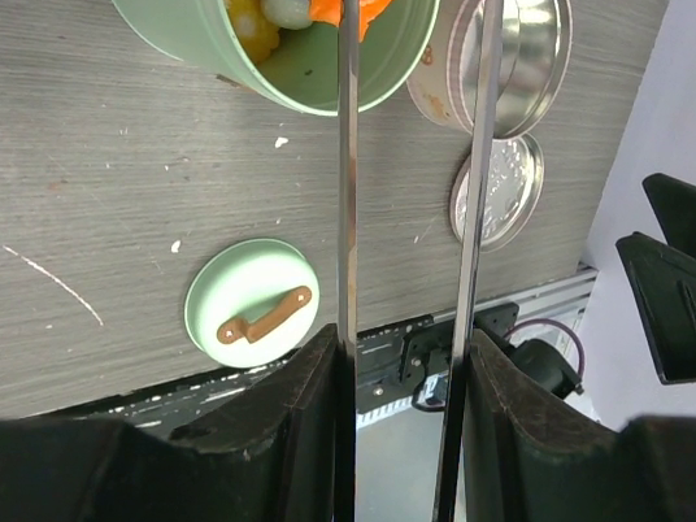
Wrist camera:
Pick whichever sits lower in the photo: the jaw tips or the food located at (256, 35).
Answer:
the jaw tips
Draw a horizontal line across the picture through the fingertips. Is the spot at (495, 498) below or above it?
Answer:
below
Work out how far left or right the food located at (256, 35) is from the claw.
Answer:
left: 8.4 centimetres
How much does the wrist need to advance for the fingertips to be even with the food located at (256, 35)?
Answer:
21.0 centimetres
